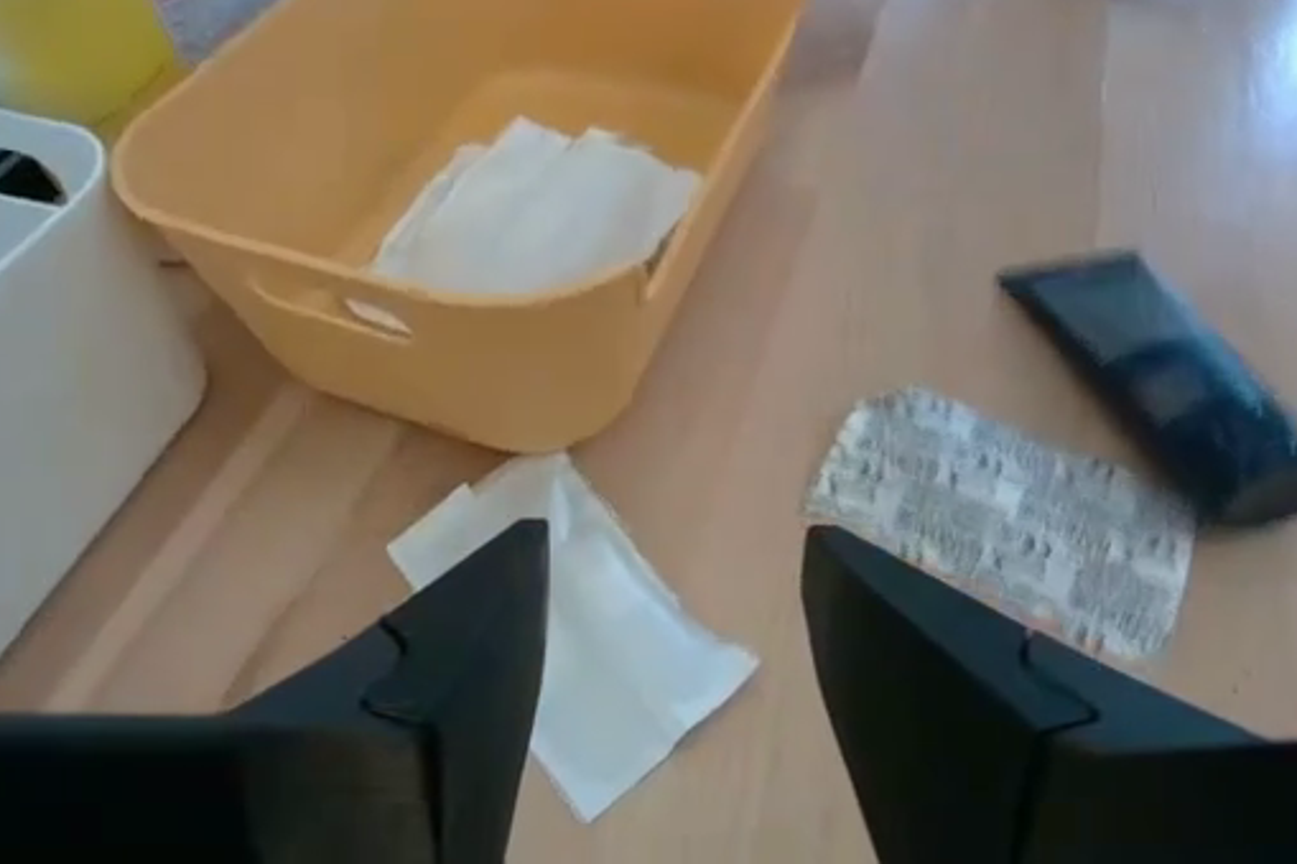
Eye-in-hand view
Question: I'd like to know the width of the black tube. Answer in centimetres. Just the number.
Answer: 3.7

Question: Range to the black tube (centimetres)? Just the number.
Answer: 21.7

Question: What would the black tube measure tip to tip (centimetres)? Just the number.
Answer: 9.8

Question: how far away is the patterned sachet from the camera in this shot
Answer in centimetres. Just the number.
Answer: 21.8

